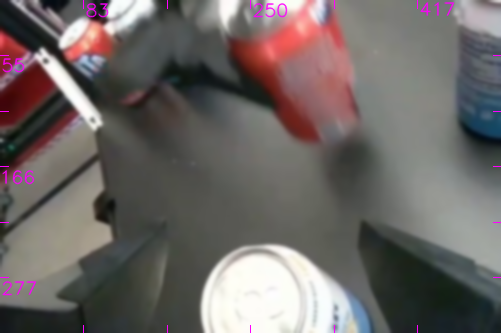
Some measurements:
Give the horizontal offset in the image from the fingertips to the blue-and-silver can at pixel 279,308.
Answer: Maybe 1.3 cm to the right.
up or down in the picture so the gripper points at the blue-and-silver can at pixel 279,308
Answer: Camera frame says down.
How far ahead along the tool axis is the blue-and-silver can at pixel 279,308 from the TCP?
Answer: Around 3.2 cm forward.
